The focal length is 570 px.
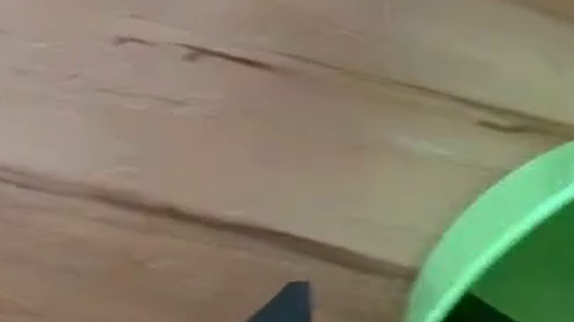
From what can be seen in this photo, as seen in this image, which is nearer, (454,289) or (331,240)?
(454,289)

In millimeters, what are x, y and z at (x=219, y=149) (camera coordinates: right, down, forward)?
(-14, -2, 122)

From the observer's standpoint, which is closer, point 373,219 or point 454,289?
point 454,289

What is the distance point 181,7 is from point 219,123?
0.02 metres

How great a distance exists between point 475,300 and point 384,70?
0.161 ft

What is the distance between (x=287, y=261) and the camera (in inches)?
4.94

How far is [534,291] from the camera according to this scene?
0.12 m

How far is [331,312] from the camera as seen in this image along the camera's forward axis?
127mm

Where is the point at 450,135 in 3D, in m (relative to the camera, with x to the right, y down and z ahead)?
(0.034, -0.005, 0.117)

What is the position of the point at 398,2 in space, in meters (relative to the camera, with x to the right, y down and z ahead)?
(0.022, -0.031, 0.113)

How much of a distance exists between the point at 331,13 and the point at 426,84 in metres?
0.02

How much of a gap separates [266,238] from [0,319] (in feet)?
0.22

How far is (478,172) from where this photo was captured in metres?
0.12

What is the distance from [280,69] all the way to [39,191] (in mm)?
59

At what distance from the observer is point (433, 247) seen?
0.12m

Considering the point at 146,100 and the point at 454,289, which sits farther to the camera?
the point at 146,100

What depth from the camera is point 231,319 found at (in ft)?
0.42

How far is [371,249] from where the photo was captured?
0.12 m

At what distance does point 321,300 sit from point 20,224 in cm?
6.9

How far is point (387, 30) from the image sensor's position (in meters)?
0.11

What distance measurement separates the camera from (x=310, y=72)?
4.60 inches
